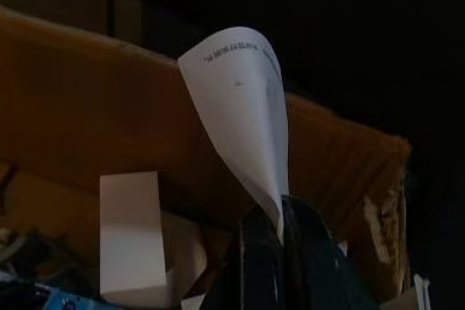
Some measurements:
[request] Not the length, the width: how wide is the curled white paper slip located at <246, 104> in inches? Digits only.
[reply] 0.6
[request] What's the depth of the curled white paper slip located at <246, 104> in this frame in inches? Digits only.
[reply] 3.9
